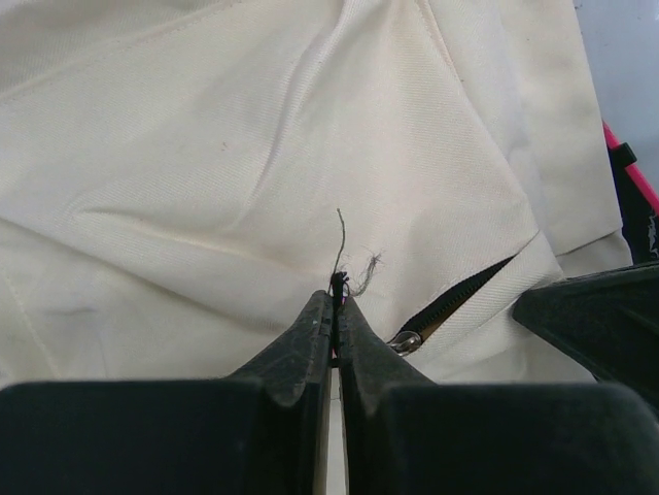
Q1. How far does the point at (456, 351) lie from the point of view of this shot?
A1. 7.1 in

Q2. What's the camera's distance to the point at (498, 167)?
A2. 7.5 in

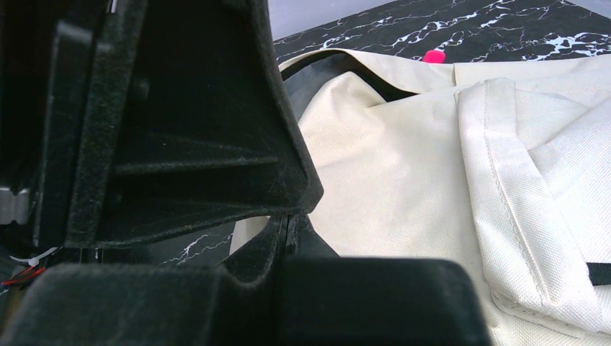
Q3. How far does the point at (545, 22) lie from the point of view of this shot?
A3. 17.5 in

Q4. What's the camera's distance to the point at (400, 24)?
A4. 19.6 in

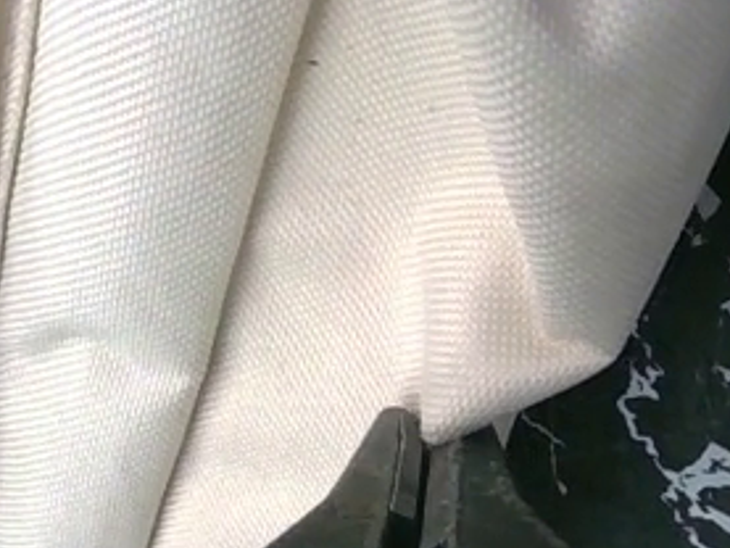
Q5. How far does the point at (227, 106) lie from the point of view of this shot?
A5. 5.0 in

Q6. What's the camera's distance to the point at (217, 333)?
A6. 6.0 in

